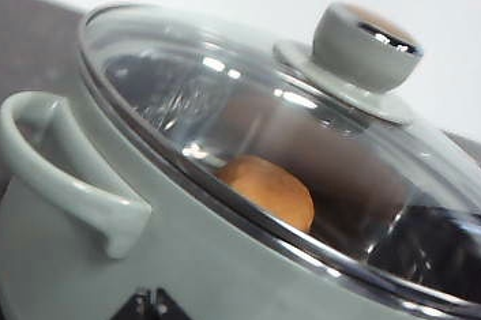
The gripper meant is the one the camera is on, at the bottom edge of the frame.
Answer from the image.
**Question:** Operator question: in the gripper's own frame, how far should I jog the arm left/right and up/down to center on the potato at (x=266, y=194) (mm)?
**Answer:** Right 58 mm, then down 41 mm

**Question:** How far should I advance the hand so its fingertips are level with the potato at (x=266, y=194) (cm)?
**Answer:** 17.4 cm

